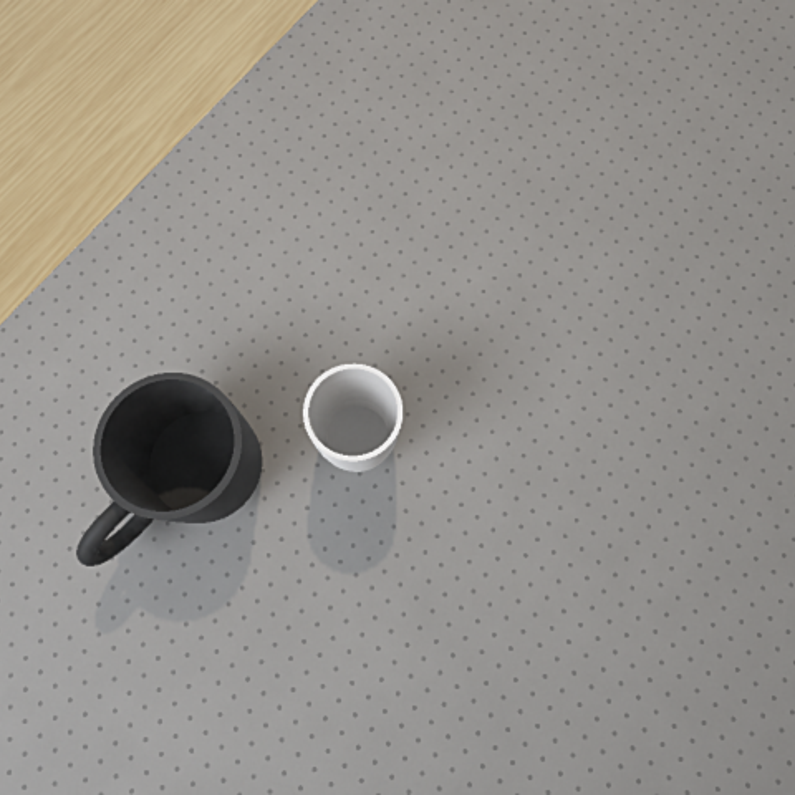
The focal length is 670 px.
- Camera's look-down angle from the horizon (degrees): 76°
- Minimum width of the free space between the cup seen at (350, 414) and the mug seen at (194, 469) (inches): 1.2 inches
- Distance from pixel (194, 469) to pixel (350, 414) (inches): 3.7 inches
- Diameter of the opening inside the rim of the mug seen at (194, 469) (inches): 2.5 inches
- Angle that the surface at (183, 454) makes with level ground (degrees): 0°
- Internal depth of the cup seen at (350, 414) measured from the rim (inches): 2.7 inches
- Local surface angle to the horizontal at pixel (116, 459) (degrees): 89°
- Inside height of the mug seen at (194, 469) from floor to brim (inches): 2.6 inches
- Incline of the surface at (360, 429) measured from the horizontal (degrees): 0°
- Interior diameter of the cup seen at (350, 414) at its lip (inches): 1.7 inches
